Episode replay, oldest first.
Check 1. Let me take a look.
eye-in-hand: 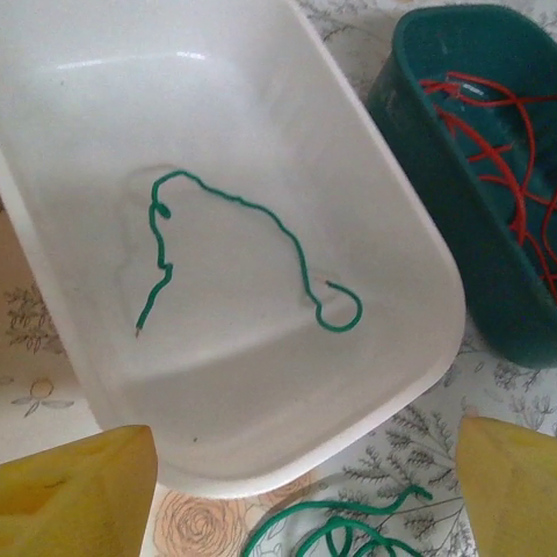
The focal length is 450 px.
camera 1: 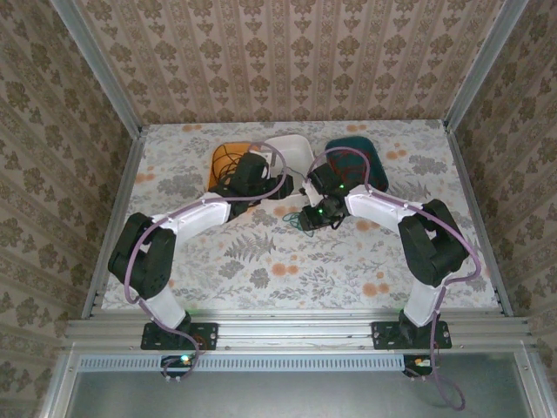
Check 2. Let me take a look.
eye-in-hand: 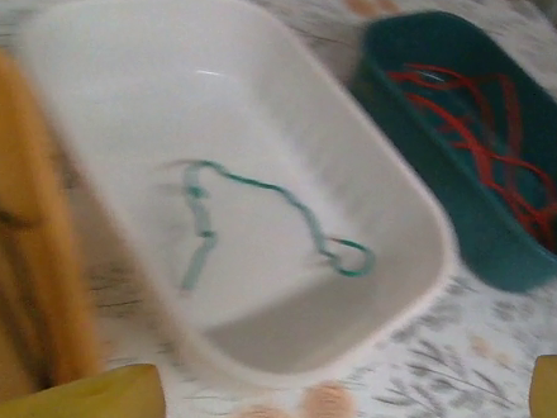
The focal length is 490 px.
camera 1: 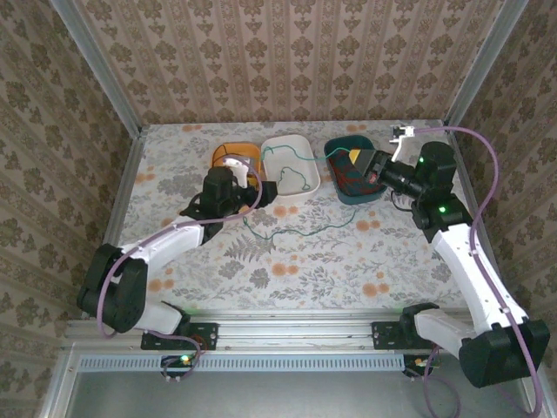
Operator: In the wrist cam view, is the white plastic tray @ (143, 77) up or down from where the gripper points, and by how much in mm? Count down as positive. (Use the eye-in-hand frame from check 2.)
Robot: -5
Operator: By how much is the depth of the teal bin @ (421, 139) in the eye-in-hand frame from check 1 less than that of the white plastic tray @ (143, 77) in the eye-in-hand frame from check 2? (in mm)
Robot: 69
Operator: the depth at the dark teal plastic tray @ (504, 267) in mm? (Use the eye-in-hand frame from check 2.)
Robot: 329
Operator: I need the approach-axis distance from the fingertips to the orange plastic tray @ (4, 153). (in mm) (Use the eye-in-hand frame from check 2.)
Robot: 168
